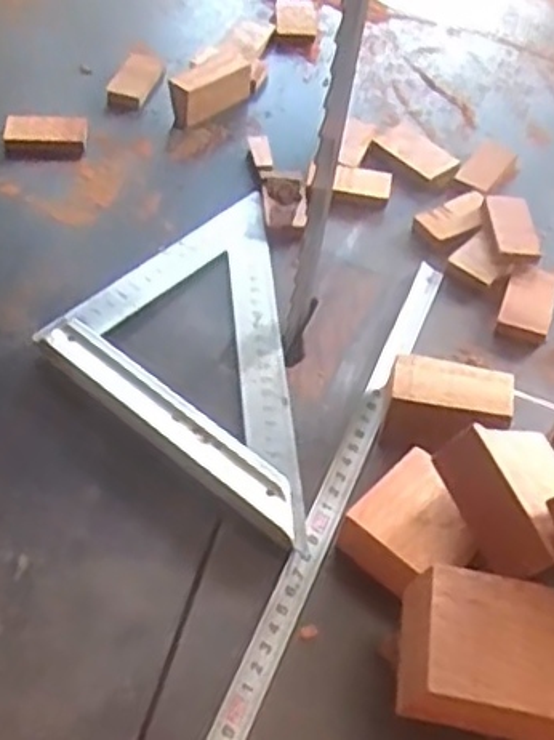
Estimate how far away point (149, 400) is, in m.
0.494
